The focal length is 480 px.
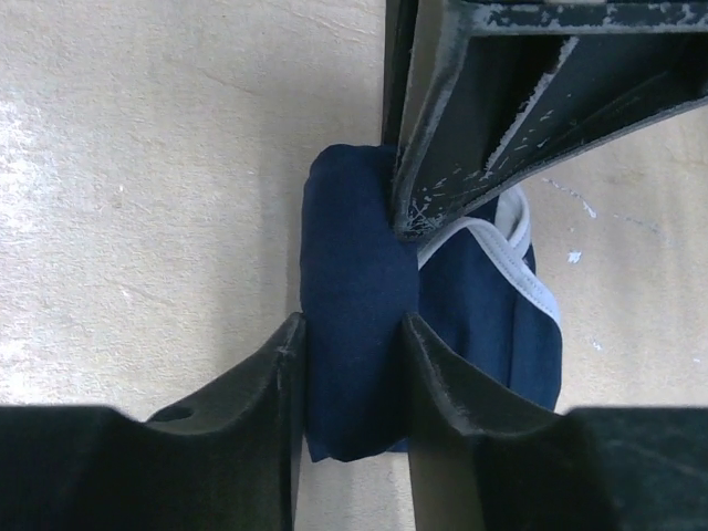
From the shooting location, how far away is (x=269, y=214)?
15.7 centimetres

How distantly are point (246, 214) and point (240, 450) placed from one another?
9.9 cm

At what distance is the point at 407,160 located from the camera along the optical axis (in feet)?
0.37

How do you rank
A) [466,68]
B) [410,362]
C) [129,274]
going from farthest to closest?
[129,274] > [410,362] > [466,68]

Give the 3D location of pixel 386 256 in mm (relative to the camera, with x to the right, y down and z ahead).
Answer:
(9, -3, 131)

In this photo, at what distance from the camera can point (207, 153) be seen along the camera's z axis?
0.501 feet

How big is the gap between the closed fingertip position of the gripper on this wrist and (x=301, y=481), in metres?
0.06

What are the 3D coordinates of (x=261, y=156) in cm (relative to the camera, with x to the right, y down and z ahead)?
(-3.0, -3.6, 15.8)

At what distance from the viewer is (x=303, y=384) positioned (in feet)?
0.44

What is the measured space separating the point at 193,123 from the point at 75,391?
0.09 m

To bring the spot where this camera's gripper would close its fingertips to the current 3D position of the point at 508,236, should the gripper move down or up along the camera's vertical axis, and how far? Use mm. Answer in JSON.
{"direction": "up", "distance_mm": 28}

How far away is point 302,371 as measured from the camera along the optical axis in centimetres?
13.1

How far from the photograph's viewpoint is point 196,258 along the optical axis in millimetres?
149

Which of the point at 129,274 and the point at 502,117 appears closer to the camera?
the point at 502,117

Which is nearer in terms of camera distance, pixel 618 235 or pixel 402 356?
pixel 402 356

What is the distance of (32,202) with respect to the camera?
0.448ft

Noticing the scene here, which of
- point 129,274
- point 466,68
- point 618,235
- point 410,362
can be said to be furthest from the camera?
point 618,235

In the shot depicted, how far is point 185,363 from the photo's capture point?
14.5 cm

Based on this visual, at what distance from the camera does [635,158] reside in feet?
0.69

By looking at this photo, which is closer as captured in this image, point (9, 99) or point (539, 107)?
point (539, 107)

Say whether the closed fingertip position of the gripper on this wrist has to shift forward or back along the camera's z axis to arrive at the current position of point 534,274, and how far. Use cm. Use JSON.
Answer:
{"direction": "forward", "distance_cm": 3.3}

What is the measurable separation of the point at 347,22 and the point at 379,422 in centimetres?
13.6

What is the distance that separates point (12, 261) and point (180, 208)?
0.05 metres

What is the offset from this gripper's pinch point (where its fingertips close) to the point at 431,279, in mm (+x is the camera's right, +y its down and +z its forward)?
(26, -13, 14)

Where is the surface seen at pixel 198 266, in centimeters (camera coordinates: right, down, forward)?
(-4.8, 0.0, 14.9)

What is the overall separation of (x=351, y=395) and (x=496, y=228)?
0.266ft

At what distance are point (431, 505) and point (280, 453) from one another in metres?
0.03
